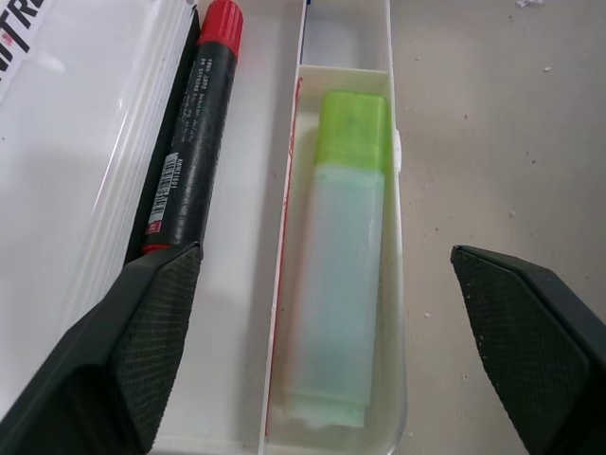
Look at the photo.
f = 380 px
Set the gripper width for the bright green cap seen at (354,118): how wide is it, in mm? 24
